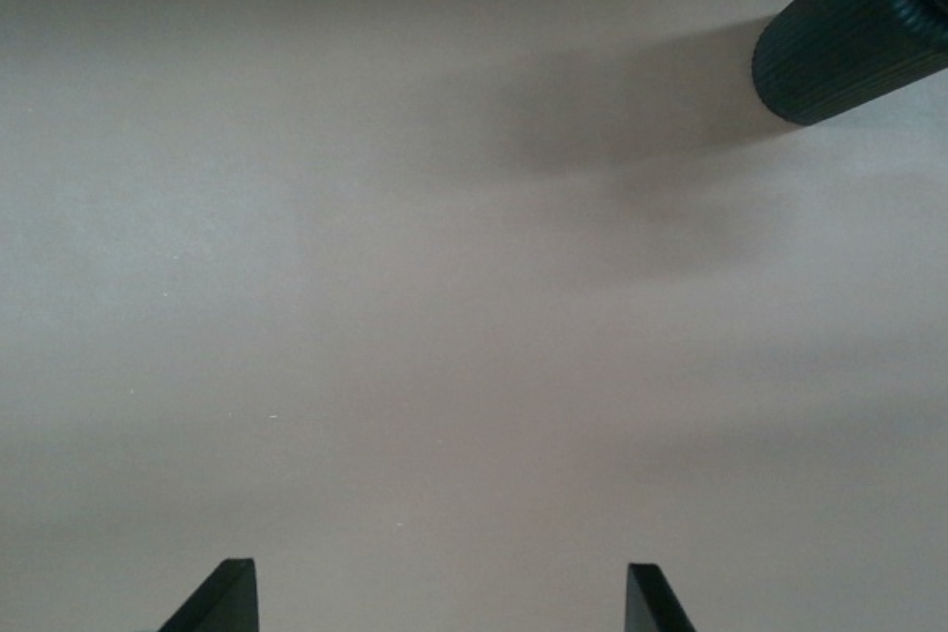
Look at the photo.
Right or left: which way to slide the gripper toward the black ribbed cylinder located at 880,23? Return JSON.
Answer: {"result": "right"}
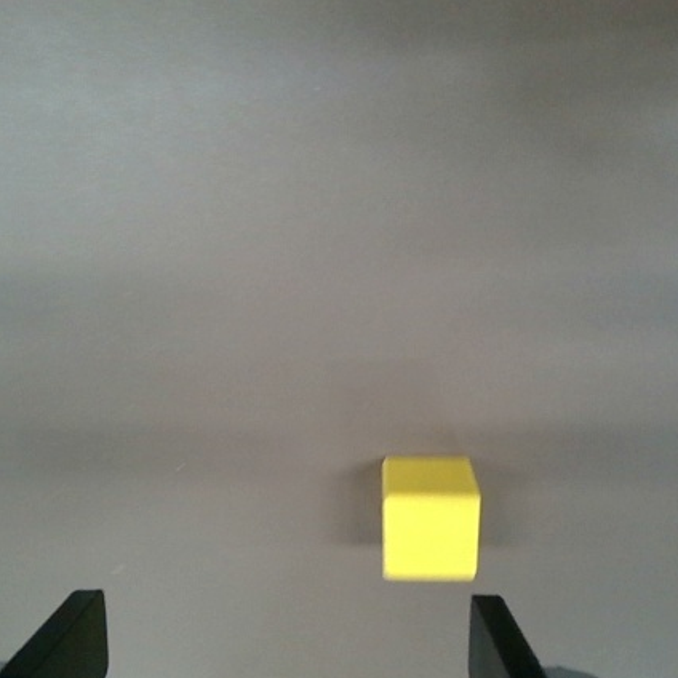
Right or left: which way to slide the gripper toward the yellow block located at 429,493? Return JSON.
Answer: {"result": "right"}
